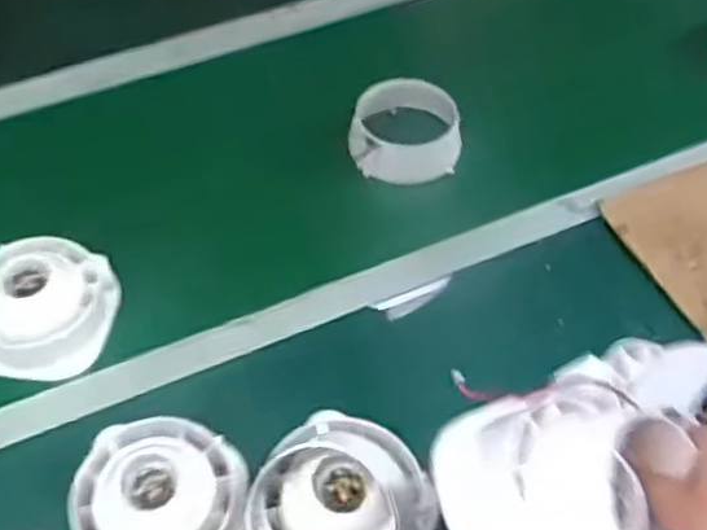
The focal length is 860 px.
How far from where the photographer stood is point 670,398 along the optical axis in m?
0.60

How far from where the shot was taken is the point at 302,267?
4.325 ft

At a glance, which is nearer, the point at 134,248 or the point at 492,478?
the point at 492,478

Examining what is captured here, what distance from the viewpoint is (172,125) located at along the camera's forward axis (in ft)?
4.08

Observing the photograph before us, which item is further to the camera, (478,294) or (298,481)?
(478,294)

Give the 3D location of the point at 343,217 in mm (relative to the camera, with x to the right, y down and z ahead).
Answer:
(-15, -73, 1297)

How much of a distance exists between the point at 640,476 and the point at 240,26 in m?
0.78

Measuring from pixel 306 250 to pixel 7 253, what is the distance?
574 millimetres

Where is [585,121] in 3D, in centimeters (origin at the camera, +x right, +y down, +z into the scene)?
(30.2, -18.8, 112.7)

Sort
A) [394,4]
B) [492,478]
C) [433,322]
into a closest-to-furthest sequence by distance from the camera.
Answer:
[492,478], [433,322], [394,4]

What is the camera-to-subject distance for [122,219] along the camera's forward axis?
1250mm

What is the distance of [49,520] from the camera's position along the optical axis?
74.6 centimetres

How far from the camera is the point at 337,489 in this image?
0.67 metres

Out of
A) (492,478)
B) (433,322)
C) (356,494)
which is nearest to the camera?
(492,478)

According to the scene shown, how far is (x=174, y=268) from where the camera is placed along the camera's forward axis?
1.28 meters

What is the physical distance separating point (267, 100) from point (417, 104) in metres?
0.36

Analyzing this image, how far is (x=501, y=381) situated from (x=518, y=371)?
0.73 inches

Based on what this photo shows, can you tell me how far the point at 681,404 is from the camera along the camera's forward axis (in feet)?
1.95

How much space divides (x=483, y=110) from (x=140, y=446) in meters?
0.70

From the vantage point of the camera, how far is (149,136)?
123.9 centimetres

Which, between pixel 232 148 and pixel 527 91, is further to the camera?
pixel 232 148

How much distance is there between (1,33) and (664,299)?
910 millimetres

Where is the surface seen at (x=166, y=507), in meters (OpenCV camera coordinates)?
(-0.145, 0.187, 0.668)
